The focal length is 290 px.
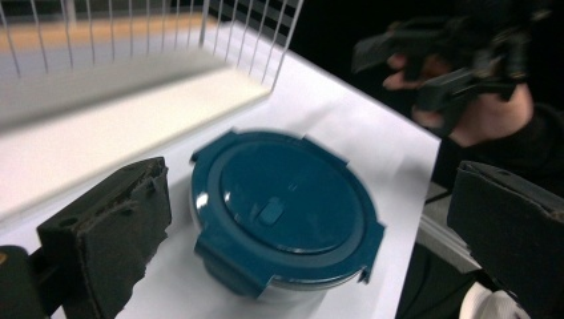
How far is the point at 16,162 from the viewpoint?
0.227 m

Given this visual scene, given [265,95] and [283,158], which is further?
[265,95]

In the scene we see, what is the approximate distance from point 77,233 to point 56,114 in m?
0.289

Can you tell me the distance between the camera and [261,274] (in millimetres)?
163

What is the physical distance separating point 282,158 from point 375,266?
0.142 metres

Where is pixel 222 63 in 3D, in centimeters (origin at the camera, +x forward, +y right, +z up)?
(46.0, -9.5, 15.4)

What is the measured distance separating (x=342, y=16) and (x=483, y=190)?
88.9 cm

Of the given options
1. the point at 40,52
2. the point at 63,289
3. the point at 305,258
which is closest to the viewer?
the point at 63,289

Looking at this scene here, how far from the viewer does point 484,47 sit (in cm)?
22.9

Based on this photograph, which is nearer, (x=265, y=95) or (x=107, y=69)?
(x=107, y=69)

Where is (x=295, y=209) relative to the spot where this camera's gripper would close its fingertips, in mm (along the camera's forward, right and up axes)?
(95, 0, -28)

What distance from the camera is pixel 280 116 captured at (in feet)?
1.386

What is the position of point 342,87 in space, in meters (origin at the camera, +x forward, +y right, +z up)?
(0.573, 0.120, 0.145)

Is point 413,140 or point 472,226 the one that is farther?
point 413,140

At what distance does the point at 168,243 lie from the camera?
0.231 m

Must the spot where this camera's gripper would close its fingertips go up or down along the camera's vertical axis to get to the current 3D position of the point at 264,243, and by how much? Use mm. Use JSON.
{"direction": "down", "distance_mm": 45}

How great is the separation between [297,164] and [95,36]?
0.367 m

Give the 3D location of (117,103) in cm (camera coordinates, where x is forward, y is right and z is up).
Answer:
(31.5, -18.0, 6.2)

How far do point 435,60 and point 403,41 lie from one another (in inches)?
1.61

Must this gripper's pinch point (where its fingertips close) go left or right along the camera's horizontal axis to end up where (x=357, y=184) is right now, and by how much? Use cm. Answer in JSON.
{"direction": "right", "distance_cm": 5.6}

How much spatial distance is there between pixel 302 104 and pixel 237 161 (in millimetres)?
271

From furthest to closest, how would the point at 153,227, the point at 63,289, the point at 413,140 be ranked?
the point at 413,140
the point at 153,227
the point at 63,289

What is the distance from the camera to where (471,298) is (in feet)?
1.065

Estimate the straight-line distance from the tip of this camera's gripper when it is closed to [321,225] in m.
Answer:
0.101

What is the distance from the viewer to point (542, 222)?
6.2 cm

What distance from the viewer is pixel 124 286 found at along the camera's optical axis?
2.67 inches

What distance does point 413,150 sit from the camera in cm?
47.3
